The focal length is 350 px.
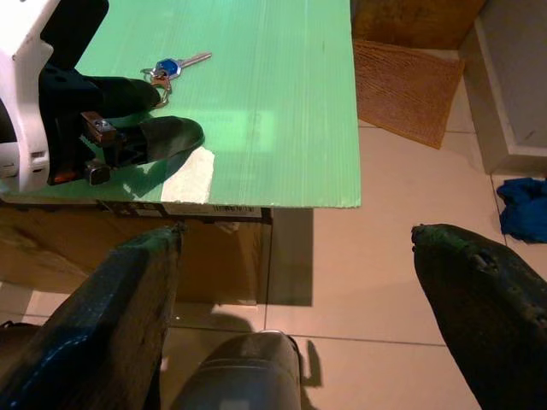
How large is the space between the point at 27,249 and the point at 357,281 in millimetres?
636

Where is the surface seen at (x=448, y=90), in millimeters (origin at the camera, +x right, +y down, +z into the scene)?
(489, -307, 958)

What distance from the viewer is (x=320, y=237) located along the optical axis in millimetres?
828

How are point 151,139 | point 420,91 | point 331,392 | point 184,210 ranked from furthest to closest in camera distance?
point 420,91 > point 331,392 > point 184,210 > point 151,139

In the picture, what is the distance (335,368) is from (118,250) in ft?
2.515

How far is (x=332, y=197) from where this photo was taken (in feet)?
0.828

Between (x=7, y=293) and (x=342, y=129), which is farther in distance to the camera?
(x=7, y=293)

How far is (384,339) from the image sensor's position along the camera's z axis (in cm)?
75.6

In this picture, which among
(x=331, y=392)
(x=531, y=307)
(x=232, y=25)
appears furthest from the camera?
(x=331, y=392)

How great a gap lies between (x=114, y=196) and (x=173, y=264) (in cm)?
17.8

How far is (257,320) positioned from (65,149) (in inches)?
26.52

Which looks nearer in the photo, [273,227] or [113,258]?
[113,258]

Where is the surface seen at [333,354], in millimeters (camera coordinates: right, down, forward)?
(131, 336, 745)

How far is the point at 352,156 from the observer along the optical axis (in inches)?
10.52

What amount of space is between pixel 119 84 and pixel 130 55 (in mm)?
96

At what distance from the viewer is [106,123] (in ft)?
0.575

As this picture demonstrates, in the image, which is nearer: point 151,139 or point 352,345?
point 151,139

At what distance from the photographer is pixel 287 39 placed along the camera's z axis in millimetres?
319

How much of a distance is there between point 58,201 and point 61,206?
26 mm

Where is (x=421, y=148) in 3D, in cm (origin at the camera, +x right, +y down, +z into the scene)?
(39.0, -13.8, 90.2)

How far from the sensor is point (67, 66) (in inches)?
6.68

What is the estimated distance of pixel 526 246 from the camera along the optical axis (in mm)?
833

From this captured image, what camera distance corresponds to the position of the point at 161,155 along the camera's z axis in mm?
221
